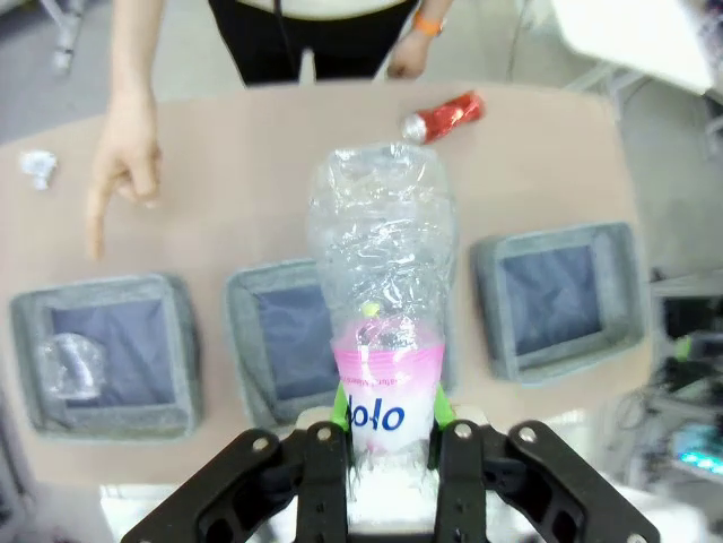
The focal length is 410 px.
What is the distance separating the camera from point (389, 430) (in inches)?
4.28

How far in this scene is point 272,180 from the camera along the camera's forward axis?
0.58 m

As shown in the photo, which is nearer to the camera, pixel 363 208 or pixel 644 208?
pixel 363 208

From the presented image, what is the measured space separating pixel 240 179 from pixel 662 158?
2316 mm

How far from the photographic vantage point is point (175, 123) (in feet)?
1.82

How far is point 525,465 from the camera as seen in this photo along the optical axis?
96 millimetres

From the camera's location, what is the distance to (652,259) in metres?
1.77

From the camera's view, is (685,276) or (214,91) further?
(685,276)

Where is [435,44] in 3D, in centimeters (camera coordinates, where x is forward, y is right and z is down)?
(160.0, 30.5, -103.1)

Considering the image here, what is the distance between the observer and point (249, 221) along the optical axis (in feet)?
1.88

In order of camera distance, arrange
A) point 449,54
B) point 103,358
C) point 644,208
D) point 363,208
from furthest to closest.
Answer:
point 644,208
point 449,54
point 103,358
point 363,208

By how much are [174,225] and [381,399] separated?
1.773 ft

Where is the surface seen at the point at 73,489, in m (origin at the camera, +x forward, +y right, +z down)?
(1.260, -1.254, 0.905)

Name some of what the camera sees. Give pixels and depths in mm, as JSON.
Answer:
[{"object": "pink-labelled bottle", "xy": [384, 249], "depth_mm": 110}]

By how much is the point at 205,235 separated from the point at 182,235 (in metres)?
0.04

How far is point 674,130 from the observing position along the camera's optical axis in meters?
1.88

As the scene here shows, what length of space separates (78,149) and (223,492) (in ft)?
2.20

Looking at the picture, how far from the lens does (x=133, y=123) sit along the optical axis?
35.9 cm
